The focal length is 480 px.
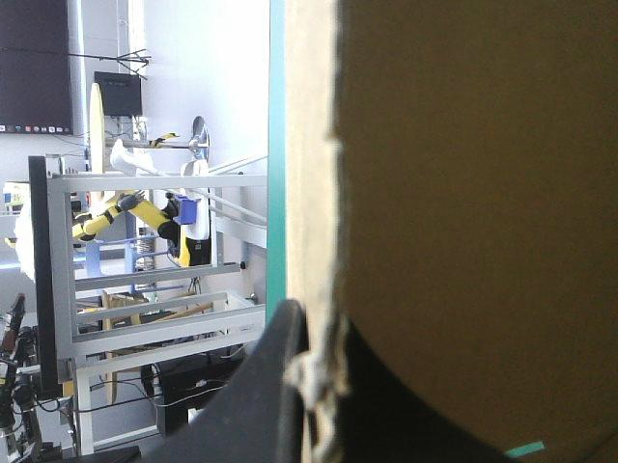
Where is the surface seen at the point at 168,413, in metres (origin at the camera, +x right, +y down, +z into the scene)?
(-0.394, 0.594, 1.388)

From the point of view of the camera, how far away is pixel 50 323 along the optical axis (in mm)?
1048

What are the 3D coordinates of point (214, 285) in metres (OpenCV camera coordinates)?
(-0.412, 0.354, 2.176)

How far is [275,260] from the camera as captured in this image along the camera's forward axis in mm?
547

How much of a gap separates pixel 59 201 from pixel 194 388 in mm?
696

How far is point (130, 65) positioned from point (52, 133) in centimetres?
66.8

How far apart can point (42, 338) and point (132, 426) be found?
0.506 meters

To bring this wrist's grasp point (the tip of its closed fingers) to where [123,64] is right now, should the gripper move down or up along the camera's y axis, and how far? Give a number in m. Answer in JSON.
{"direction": "up", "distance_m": 0.980}

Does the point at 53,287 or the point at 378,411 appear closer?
the point at 378,411

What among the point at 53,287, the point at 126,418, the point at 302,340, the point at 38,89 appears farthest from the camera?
the point at 38,89

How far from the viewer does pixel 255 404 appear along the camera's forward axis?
73 millimetres

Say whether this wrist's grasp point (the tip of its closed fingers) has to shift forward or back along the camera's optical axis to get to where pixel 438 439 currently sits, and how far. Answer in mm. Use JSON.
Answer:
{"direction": "back", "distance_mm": 58}

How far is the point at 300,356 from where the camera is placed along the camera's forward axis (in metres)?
0.089

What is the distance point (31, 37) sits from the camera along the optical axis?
292.3 centimetres

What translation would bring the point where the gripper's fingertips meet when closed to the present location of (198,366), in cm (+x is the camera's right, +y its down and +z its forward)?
(-33.5, 46.4, 137.7)

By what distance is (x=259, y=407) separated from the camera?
0.072m

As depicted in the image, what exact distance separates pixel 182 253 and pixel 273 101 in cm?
153.0

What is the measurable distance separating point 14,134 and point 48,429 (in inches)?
90.87

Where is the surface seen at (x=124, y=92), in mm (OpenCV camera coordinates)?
(-1158, -740, 3073)

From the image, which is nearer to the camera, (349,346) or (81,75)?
(349,346)

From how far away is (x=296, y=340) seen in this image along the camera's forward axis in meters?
0.094

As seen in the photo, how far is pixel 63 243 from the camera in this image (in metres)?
1.106

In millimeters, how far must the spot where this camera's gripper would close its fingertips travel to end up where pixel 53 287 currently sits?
1117

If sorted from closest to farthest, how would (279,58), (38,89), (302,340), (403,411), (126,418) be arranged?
(403,411), (302,340), (279,58), (126,418), (38,89)

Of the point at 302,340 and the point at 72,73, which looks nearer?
the point at 302,340

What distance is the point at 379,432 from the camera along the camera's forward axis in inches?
2.53

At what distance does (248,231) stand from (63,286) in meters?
0.726
